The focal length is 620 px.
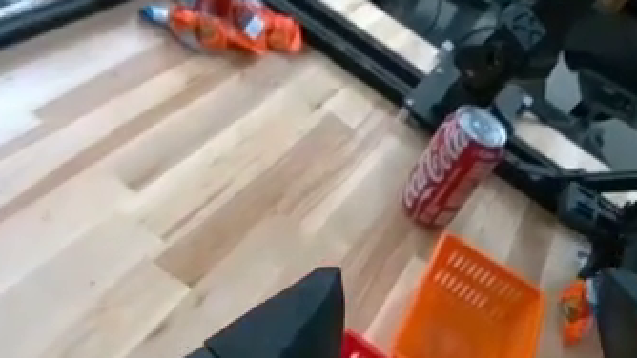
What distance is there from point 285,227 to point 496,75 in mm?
304

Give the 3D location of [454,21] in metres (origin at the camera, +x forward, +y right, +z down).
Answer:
(2.724, 0.612, -0.705)

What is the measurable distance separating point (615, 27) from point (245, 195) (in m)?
1.514

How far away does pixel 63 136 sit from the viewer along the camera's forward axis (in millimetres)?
561

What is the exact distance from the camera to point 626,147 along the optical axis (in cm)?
251.9

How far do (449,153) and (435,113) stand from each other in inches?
7.03

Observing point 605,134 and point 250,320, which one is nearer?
point 250,320

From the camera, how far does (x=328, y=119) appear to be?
704mm

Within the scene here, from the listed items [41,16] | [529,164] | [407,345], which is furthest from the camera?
[529,164]

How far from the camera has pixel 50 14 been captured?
0.642 meters

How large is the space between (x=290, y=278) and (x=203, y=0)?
352mm

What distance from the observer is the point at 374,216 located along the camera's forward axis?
0.625 metres

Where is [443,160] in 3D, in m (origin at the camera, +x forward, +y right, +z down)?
(0.587, 0.121, -0.017)

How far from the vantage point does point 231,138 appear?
63.1cm

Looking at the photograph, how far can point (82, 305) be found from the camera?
0.464m

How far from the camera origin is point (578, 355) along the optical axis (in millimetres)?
592

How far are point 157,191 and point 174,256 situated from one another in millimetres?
68

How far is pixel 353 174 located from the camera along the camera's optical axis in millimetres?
656

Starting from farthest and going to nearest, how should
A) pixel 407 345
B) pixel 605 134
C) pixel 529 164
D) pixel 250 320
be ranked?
pixel 605 134 > pixel 529 164 > pixel 407 345 > pixel 250 320

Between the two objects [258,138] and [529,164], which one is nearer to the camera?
[258,138]

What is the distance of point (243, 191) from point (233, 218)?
3.4cm

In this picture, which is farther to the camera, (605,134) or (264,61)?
(605,134)

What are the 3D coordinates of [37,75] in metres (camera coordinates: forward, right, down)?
(0.597, -0.245, -0.092)
